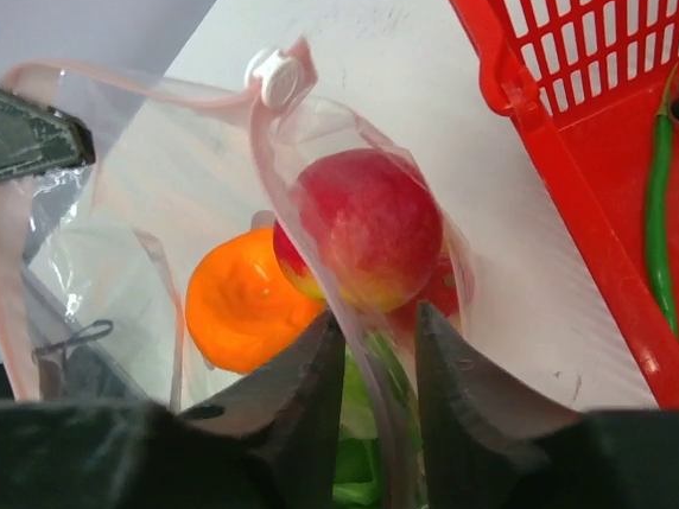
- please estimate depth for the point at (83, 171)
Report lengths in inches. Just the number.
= 7.3
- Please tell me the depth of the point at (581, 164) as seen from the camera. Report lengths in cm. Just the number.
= 40.9
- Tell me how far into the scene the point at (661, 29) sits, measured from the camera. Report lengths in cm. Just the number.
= 35.8
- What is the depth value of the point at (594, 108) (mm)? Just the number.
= 413
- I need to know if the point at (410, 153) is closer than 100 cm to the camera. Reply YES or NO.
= YES
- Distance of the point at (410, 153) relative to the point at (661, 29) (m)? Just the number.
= 0.229
